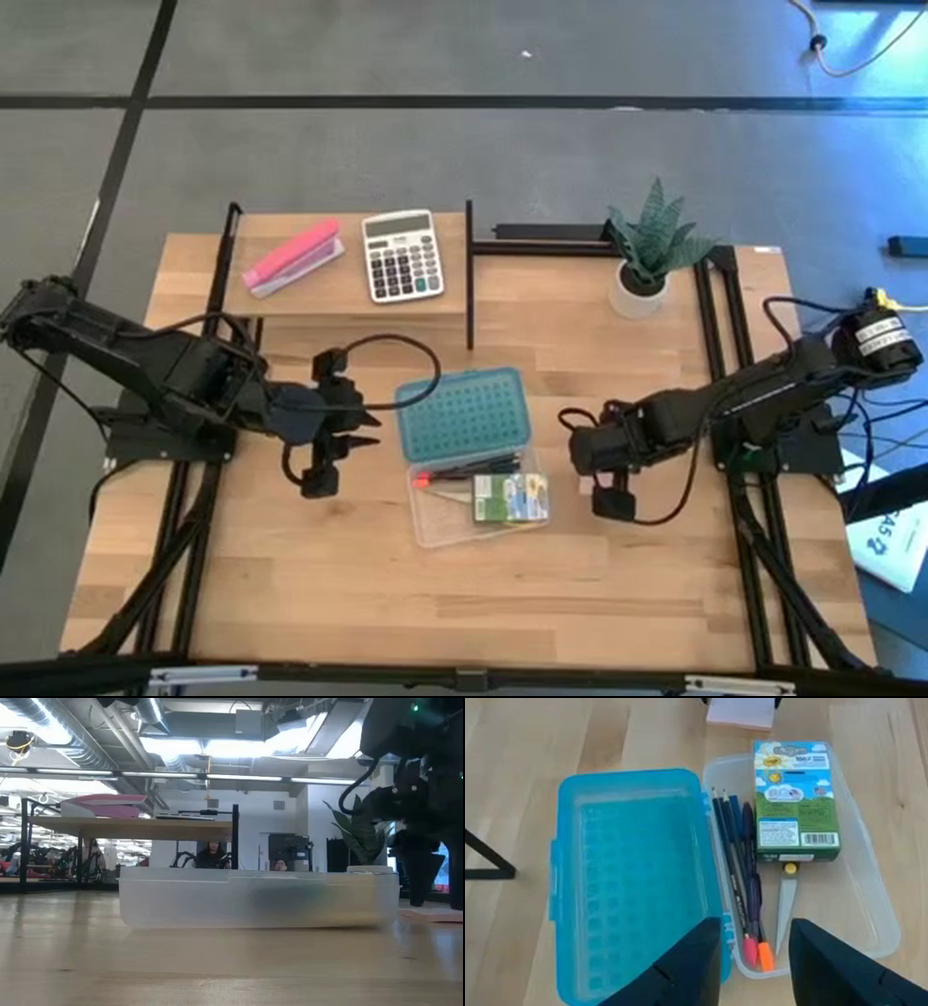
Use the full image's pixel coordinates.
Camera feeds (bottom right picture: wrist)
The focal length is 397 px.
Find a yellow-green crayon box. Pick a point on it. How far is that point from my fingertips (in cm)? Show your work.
Where the fingertips would meet: at (756, 939), depth ~ 11.0 cm
Yellow-green crayon box: at (796, 803), depth ~ 35.8 cm
Forward = object depth - fingertip depth = 35.8 - 11.0 = 24.8 cm
Right of the fingertips ~ 5.9 cm
Down from the fingertips ~ -8.0 cm
Total distance = sqrt(forward**2 + right**2 + down**2) = sqrt(24.8**2 + 5.9**2 + (-8.0)**2) = 26.7 cm
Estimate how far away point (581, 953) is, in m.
0.333
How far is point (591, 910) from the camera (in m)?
0.351
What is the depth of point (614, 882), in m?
0.365
